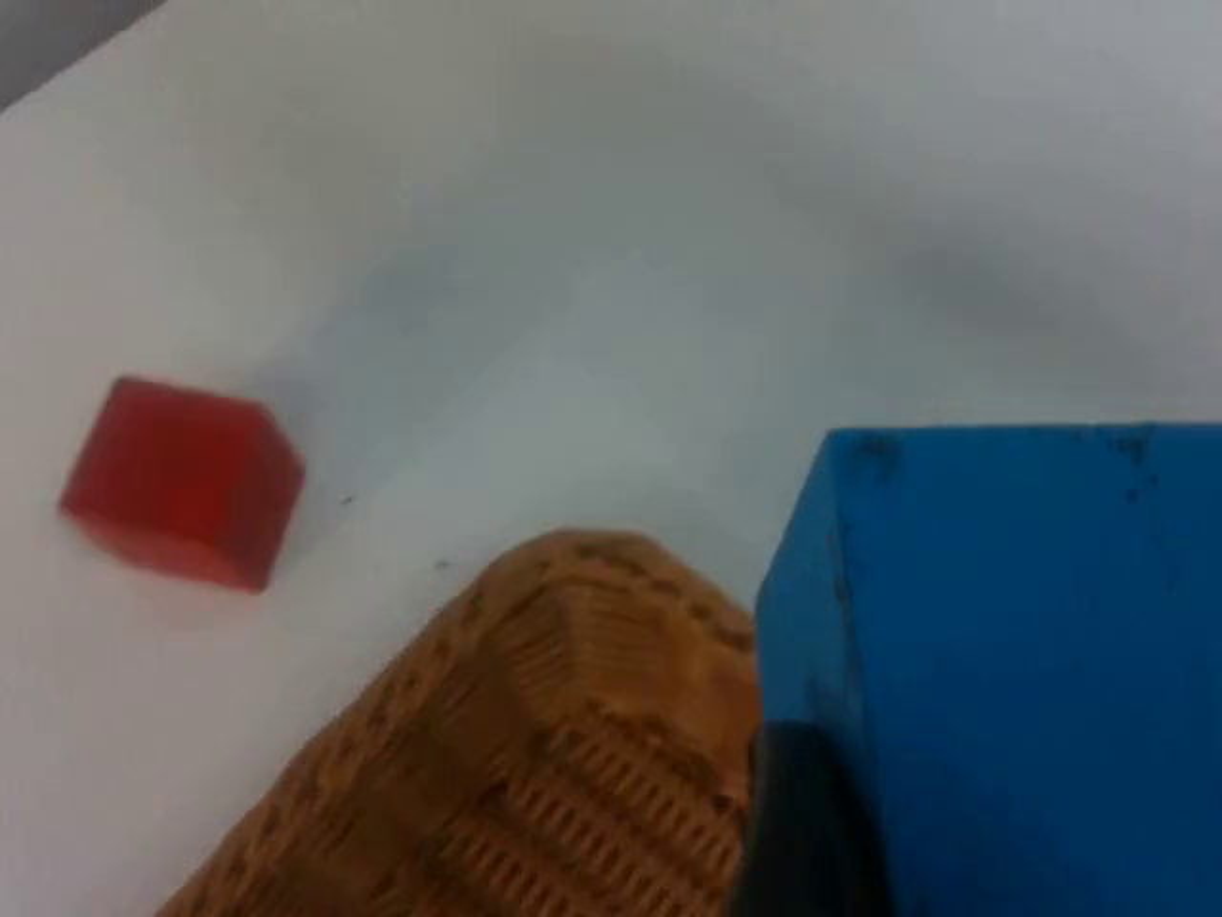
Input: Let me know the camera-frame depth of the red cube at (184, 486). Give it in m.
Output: Approximately 0.345 m
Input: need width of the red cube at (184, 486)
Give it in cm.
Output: Approximately 6.6 cm
